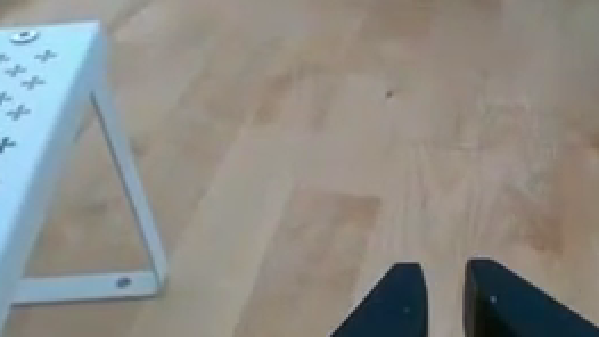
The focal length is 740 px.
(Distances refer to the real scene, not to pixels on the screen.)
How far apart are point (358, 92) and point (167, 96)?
12.4 centimetres

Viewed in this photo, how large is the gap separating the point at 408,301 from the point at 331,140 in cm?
34.5

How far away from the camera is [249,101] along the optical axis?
1.544 feet

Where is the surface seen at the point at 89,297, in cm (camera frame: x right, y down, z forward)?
(-9.8, 6.1, 35.9)

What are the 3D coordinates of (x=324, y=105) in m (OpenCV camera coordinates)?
(0.017, -0.039, 0.458)

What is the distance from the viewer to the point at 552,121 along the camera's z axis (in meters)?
0.421

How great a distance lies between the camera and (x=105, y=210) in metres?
0.408

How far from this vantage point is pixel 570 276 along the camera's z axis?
0.335 metres

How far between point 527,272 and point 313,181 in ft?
0.416

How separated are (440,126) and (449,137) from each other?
0.012 metres

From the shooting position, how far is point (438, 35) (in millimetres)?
507

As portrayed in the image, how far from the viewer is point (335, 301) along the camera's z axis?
13.41 inches

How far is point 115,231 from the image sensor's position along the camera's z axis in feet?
1.295

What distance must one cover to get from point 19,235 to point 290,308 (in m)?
0.164

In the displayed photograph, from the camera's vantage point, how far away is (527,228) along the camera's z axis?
36.1 cm

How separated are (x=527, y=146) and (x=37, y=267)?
0.267 metres

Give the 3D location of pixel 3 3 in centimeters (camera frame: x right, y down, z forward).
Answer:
(-23.4, -13.2, 60.7)

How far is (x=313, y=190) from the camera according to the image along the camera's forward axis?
40.0 cm
